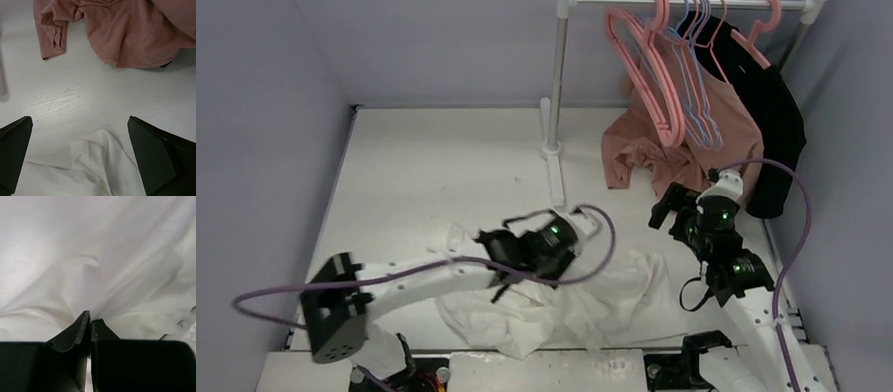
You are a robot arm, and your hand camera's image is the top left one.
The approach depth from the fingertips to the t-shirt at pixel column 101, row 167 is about 14 millimetres.
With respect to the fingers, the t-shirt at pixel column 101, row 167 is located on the right.
